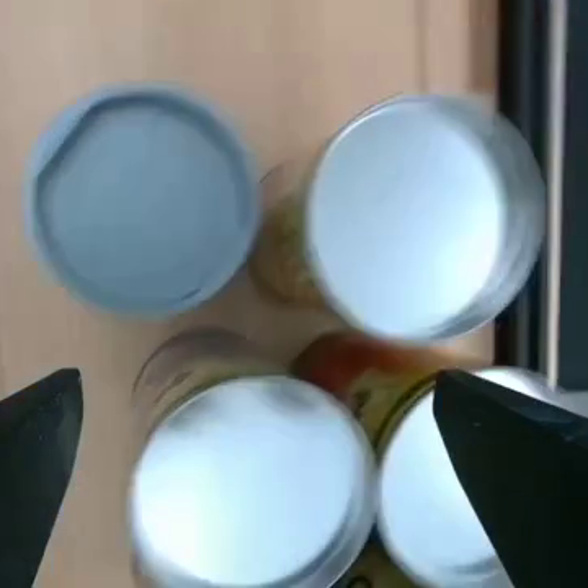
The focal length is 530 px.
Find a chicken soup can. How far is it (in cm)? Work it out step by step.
Position in the image: (250, 505)
Endpoints: (138, 458), (373, 458)
Span in pixels = 373 - 138 = 235 px
Physical span: about 7.1 cm
Depth = focal length * physical span / span in pixels = 530 * 7.1 / 235 = 16.0 cm
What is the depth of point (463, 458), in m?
0.097
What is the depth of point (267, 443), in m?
0.158
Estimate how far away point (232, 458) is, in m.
0.157
